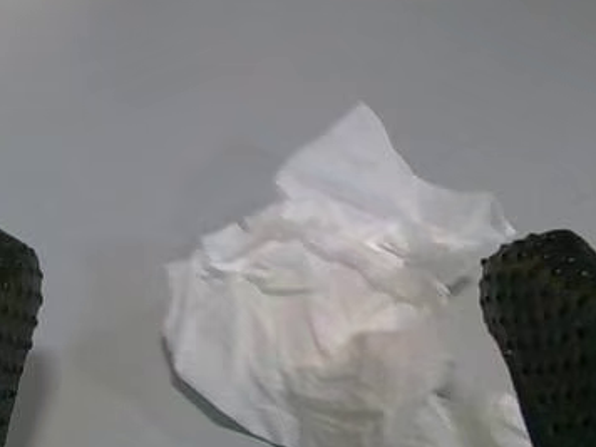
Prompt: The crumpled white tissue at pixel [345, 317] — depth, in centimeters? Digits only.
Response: 12

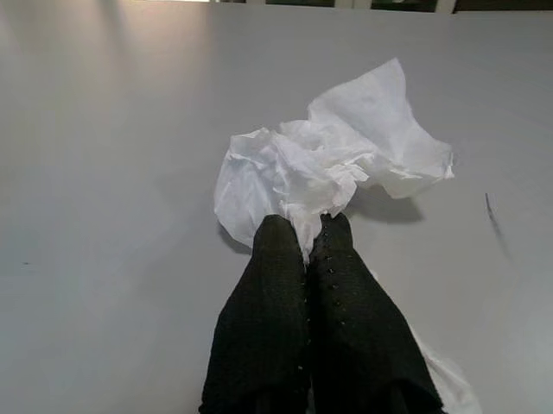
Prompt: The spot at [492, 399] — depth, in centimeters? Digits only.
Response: 8

